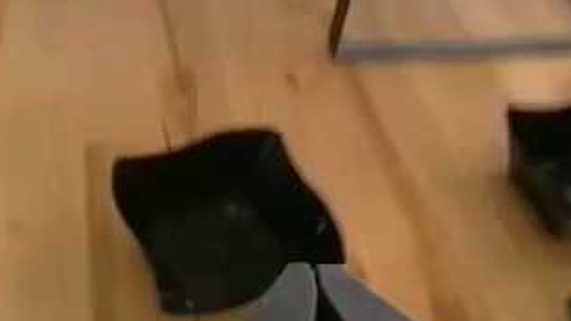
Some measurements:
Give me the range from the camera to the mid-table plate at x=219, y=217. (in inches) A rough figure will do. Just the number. 12
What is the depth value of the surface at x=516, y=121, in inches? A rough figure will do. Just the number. 14
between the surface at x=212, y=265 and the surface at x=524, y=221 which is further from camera surface at x=524, y=221
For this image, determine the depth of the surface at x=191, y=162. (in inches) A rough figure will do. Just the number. 11
